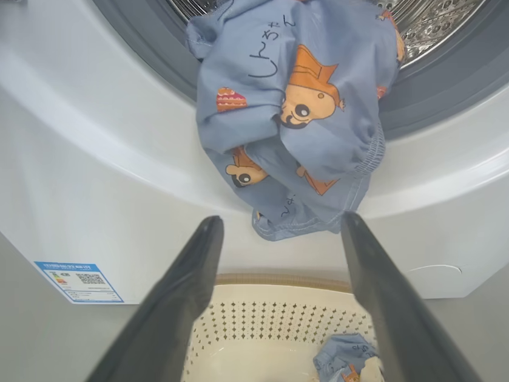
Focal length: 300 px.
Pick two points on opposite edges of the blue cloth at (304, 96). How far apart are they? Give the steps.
Actual size ≈ 12.3 cm
Edges: (197, 112), (390, 85)
Size in pixels = √((390 - 197)² + (112 - 85)²) = 195 px
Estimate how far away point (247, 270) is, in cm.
35.2
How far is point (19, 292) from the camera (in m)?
0.418
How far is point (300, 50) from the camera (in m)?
0.162
